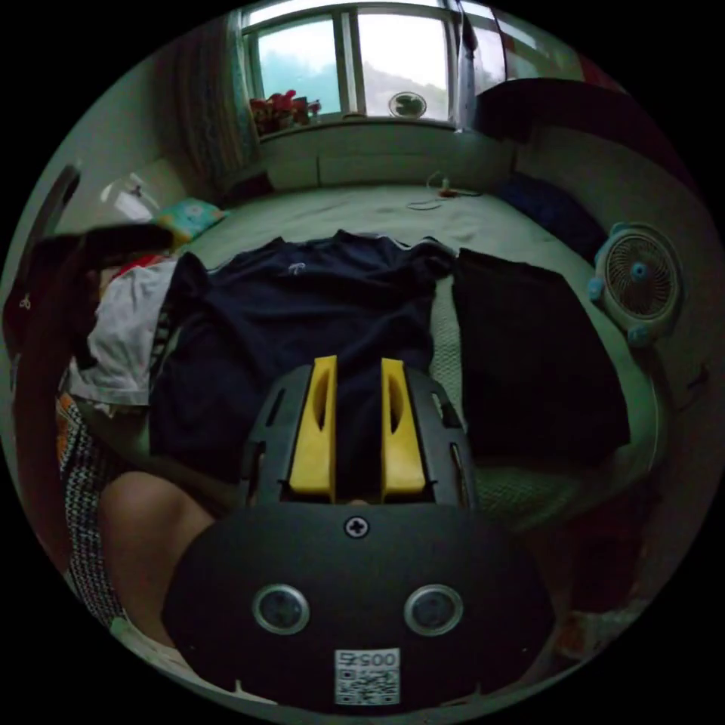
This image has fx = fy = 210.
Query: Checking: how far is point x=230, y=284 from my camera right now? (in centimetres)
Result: 45.6 centimetres.
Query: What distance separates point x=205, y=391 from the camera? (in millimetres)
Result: The camera is 296 millimetres from point x=205, y=391.
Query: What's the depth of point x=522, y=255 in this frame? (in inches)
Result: Looks like 18.9 inches.
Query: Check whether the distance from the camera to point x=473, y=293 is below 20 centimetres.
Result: no
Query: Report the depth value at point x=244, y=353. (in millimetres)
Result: Its depth is about 328 millimetres.
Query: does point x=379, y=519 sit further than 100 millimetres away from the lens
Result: no
